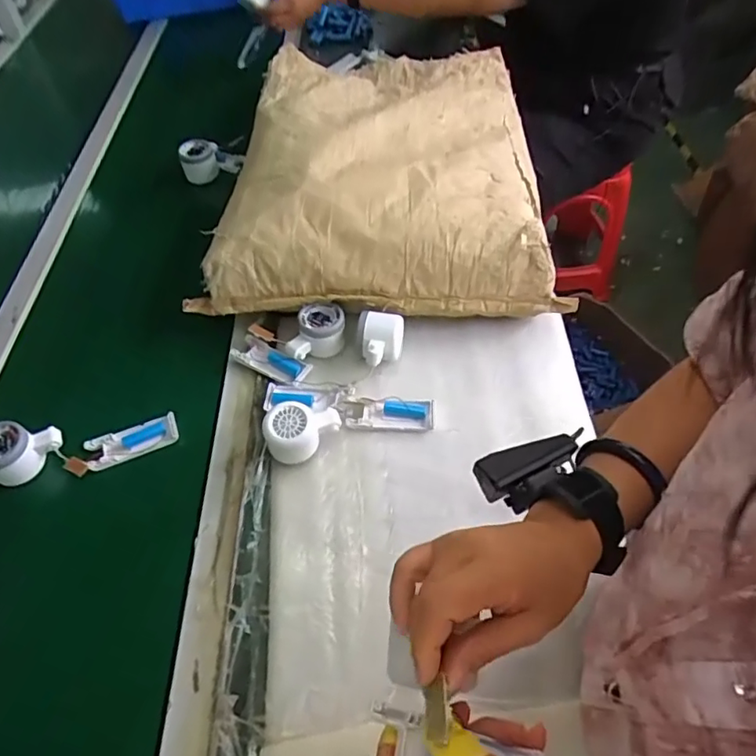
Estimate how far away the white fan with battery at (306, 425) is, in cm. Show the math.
Endpoints: (262, 429), (432, 427)
Real size ≈ 19.7 cm
Size in pixels = √((432 − 262)² + (429 − 427)²) = 170 px
Focal length ≈ 560 px
Depth = focal length × real size / size in pixels = 560 × 19.7 / 170 = 64.9 cm
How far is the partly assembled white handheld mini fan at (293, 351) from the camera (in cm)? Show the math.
Endpoints: (233, 359), (345, 317)
Real size ≈ 15.4 cm
Size in pixels = √((345 − 233)² + (359 − 317)²) = 120 px
Depth = focal length × real size / size in pixels = 560 × 15.4 / 120 = 71.9 cm
